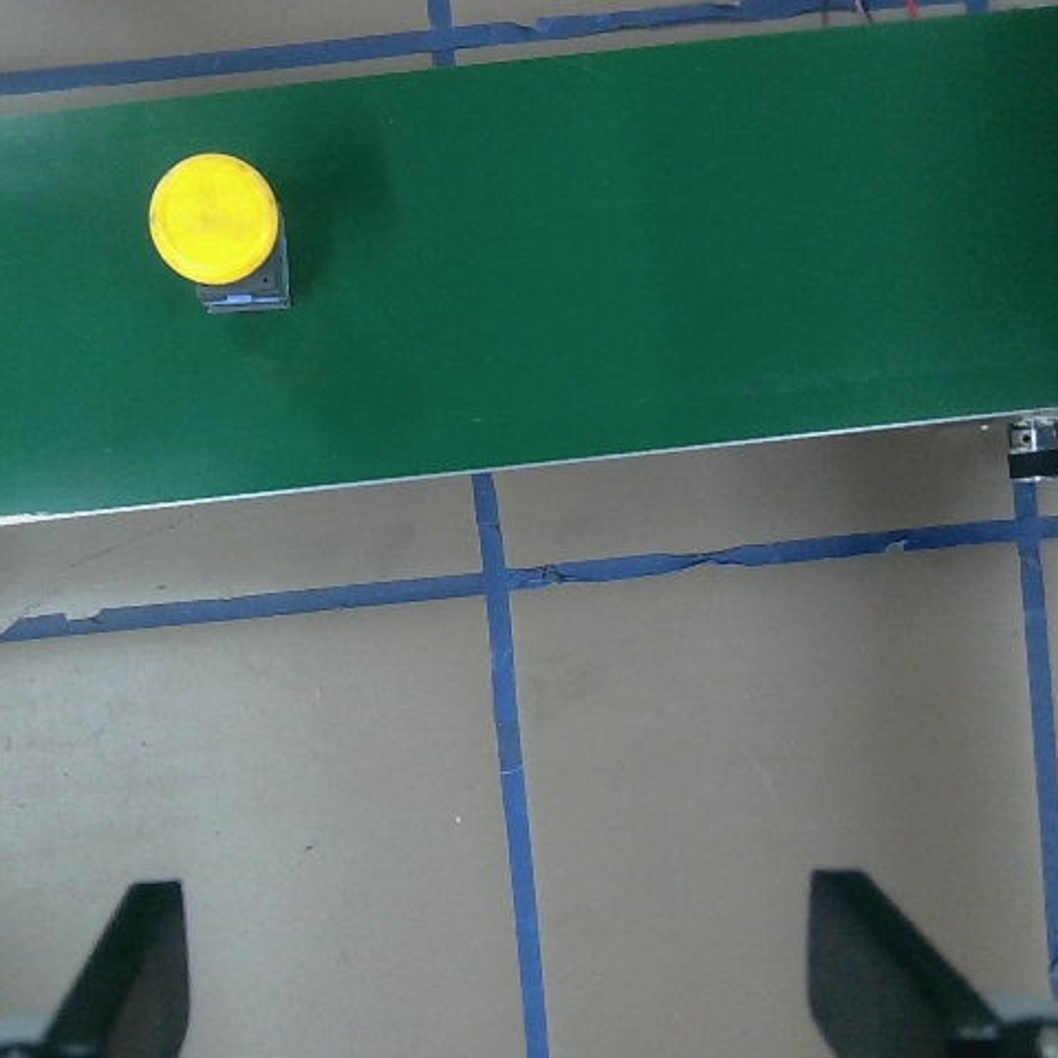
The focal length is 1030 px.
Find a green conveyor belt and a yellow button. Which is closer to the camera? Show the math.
Green conveyor belt: pixel (843, 230), depth ≈ 38.0 cm
Yellow button: pixel (212, 208), depth ≈ 31.8 cm
Depths: 31.8 < 38.0
Closer: yellow button
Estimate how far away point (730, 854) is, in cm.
45.9
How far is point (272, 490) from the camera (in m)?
0.38
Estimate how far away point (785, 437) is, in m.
0.38
